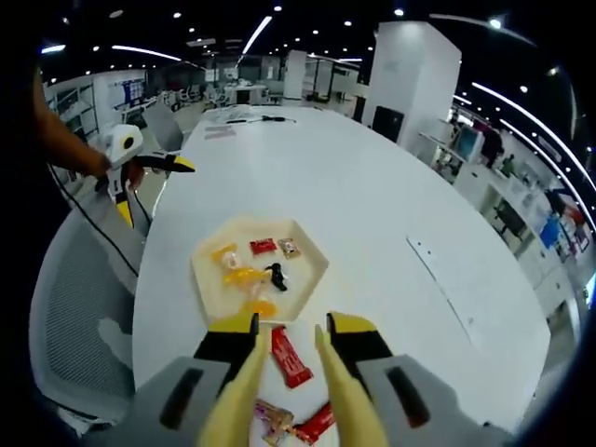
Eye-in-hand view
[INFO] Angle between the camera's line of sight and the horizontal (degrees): 42
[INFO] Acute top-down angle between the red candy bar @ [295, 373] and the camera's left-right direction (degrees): 60
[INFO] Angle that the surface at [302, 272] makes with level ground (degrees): 3
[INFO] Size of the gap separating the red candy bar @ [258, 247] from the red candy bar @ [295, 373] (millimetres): 133
